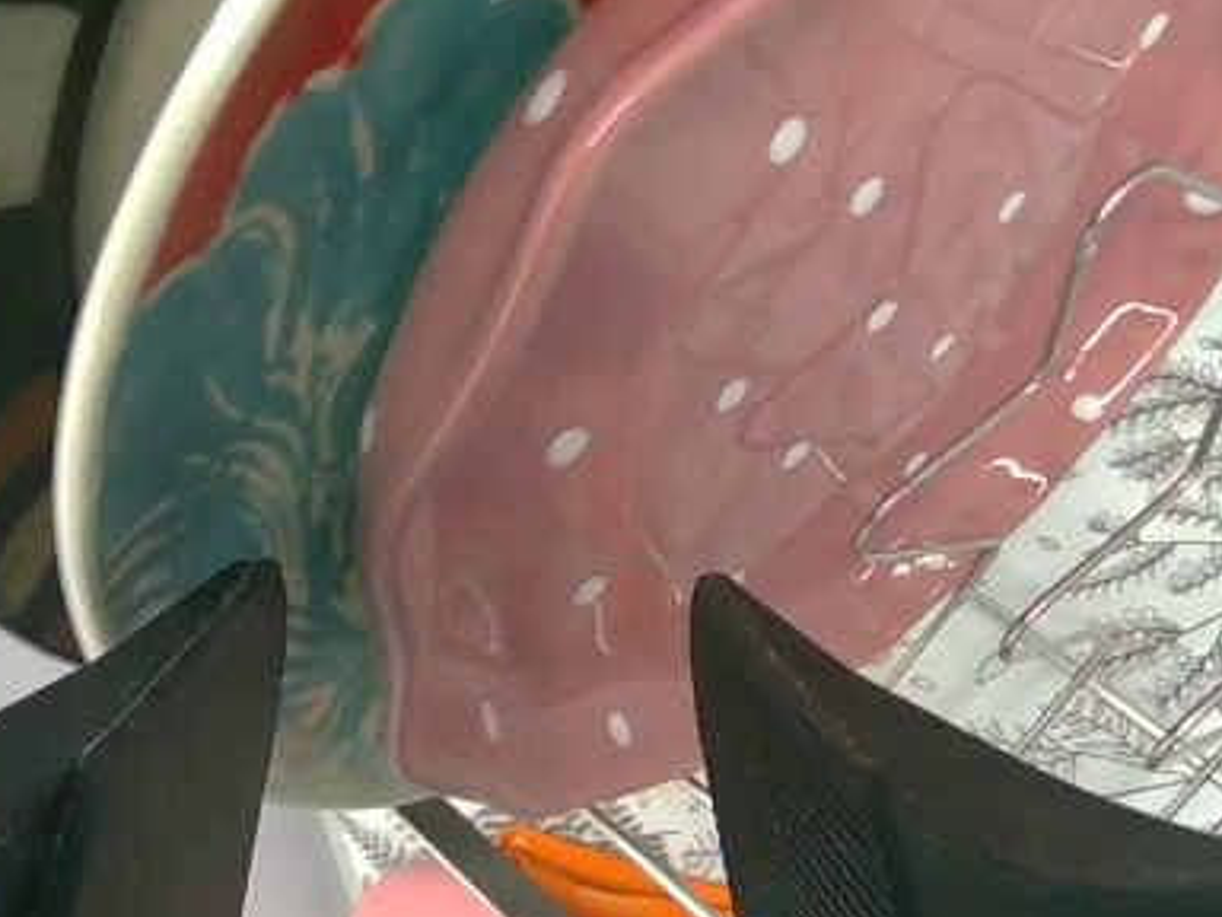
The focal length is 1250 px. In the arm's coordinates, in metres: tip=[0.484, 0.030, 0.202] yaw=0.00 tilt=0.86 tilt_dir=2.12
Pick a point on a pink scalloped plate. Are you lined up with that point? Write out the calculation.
Pink scalloped plate: at (739, 284)
Going straight down, the gripper lands at: (670, 498)
Gap right in the image ≈ 0.014 m
Gap up in the image ≈ 0.034 m
Image right, in the arm's axes = (cos(yaw), sin(yaw)) = (cos(0.00), sin(0.00)) = (1.000, 0.000)
Image up, in the arm's axes = (-sin(yaw), cos(yaw)) = (0.000, 1.000)
Move = gap right × image right + gap up × image up = 0.014 × (1.000, 0.000) + 0.034 × (0.000, 1.000) = (0.014, 0.034) m
Goal = tip + move = (0.484, 0.030) + (0.014, 0.034) = (0.498, 0.064) m
Distance to move = √(0.014² + 0.034²) = 0.037 m
Lined up (within 0.02 m)? 0.037 ≥ 0.02, so no
